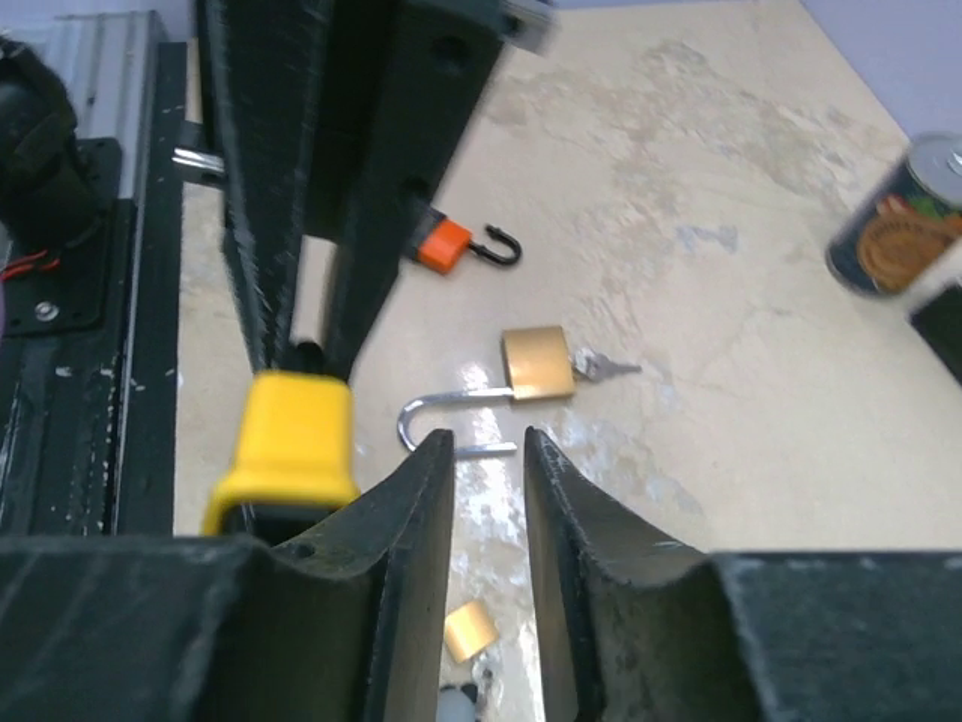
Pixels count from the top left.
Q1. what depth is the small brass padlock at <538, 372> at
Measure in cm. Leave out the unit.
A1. 41.9

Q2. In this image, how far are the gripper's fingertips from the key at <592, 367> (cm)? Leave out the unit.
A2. 29.1

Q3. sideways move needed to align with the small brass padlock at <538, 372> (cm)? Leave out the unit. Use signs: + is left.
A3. -3.4

